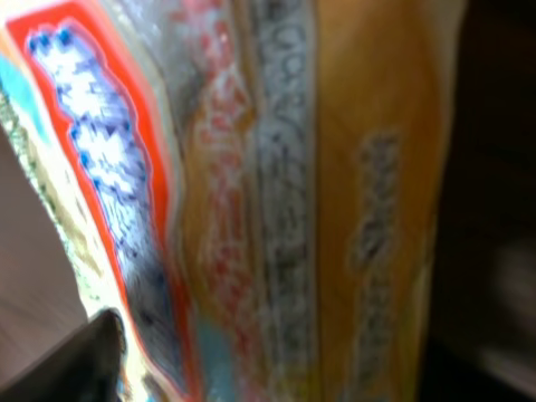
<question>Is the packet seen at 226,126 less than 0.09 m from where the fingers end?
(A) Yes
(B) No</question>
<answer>A</answer>
